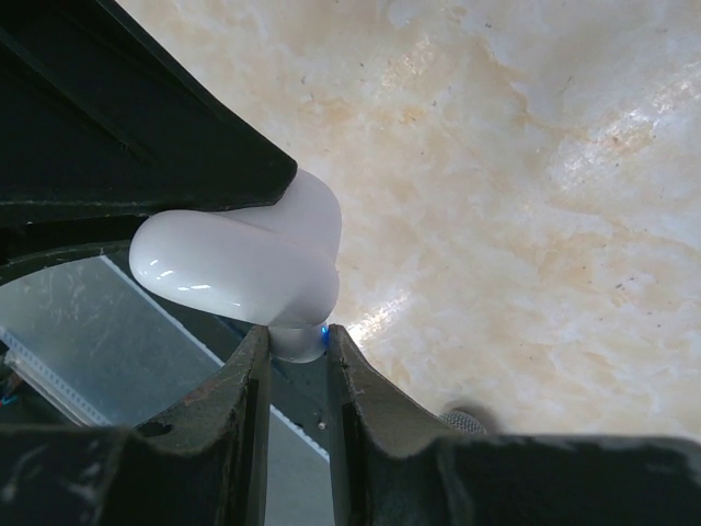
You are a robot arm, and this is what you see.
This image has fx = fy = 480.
the surface at <464, 397> depth estimate = 15 inches
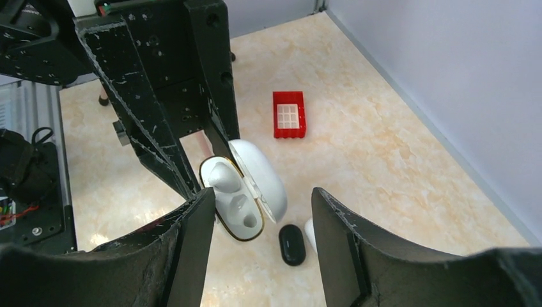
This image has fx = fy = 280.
the surface at <254, 105> depth estimate = 24 inches
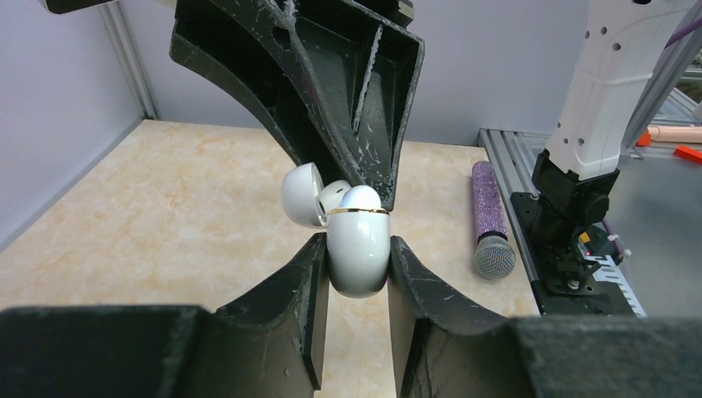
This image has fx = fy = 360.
the surface at <377, 106> depth estimate = 6 inches
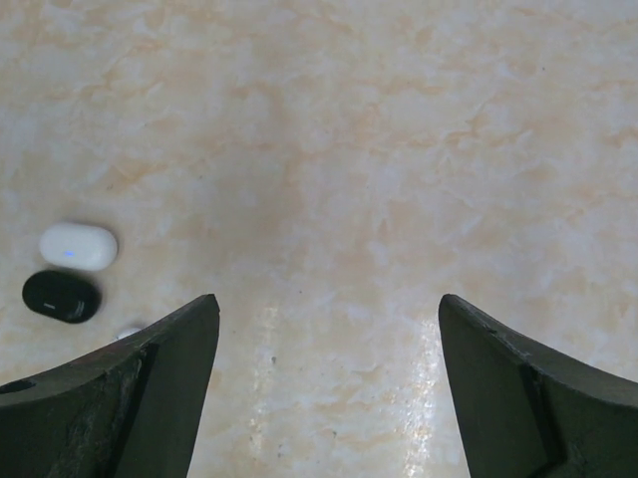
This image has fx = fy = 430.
the surface at <583, 359> depth estimate = 14 inches
